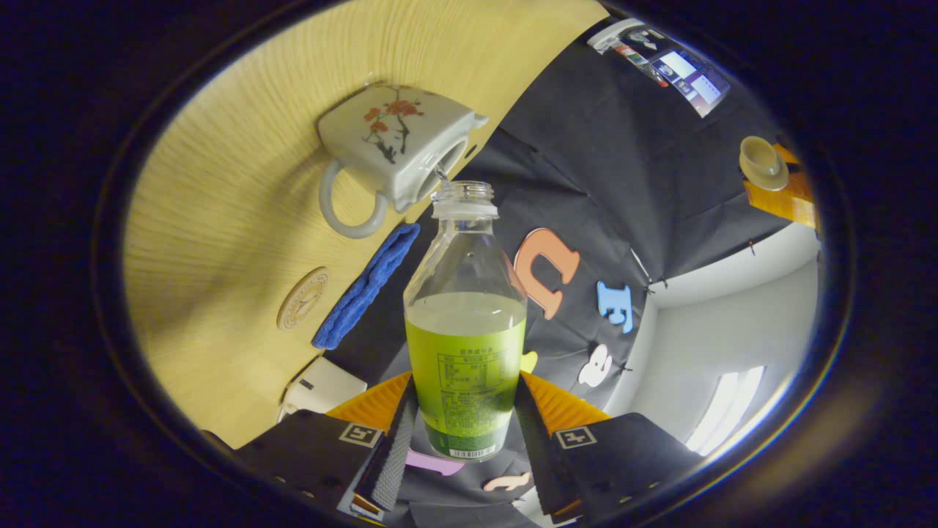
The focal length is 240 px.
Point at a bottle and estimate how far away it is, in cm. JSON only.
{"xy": [464, 294], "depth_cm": 10.0}
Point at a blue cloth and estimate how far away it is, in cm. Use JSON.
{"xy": [349, 309], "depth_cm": 40.9}
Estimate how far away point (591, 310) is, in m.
1.017
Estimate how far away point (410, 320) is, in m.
0.106
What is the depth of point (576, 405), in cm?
8.7
